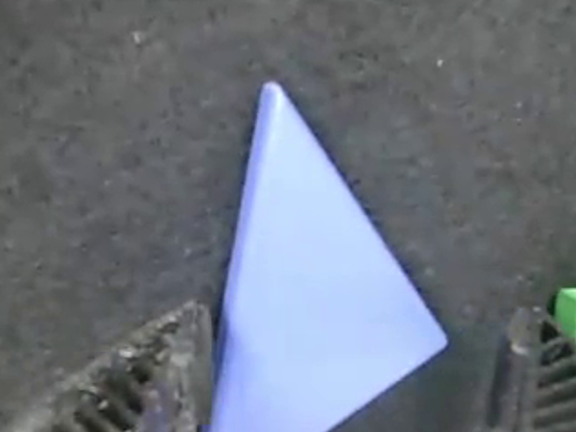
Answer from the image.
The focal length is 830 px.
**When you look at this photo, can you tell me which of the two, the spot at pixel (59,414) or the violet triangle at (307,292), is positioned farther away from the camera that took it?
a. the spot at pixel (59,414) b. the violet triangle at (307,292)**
b.

